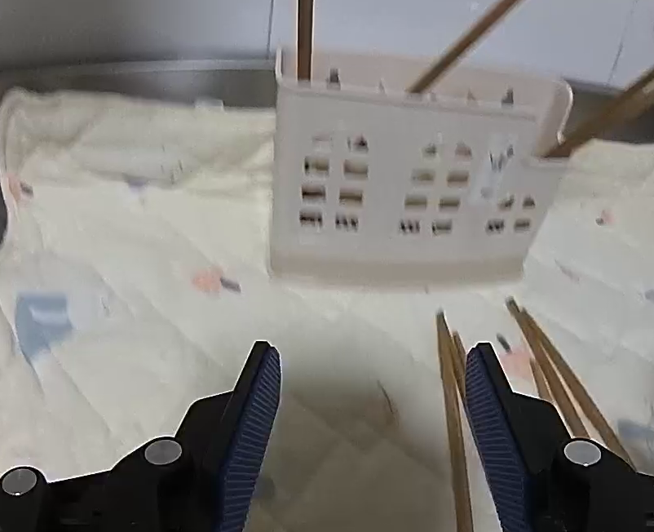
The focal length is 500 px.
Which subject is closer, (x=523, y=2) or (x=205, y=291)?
(x=205, y=291)

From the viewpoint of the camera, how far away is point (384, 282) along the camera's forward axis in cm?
34.2

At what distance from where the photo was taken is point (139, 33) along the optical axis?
12.84 inches

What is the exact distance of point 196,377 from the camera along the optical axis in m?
0.276

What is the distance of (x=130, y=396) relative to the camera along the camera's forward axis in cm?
25.9

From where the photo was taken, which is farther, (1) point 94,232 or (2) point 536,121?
(1) point 94,232

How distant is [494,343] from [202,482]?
27.1 cm

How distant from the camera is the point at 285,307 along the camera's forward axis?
0.322 meters

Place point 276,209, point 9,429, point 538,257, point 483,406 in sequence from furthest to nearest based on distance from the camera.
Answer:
1. point 538,257
2. point 276,209
3. point 9,429
4. point 483,406

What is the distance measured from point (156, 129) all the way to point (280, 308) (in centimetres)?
15.0

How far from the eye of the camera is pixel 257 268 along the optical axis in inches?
13.51

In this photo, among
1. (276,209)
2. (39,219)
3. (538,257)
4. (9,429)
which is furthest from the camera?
(538,257)

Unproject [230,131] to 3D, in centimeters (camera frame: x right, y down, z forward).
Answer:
(-6.9, -9.3, 34.1)

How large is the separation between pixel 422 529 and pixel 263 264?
0.661 feet

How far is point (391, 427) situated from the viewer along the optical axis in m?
0.267

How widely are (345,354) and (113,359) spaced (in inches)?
5.47

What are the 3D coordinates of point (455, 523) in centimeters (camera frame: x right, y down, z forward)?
(6.2, 13.2, 22.5)

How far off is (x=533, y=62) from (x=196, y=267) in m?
0.332

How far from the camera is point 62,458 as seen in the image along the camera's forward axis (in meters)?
0.224

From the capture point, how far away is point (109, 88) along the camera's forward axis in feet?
1.058

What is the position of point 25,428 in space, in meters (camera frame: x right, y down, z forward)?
(-0.166, 0.091, 0.230)

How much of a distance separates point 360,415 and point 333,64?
20.9 centimetres

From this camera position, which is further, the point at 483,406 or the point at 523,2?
the point at 523,2
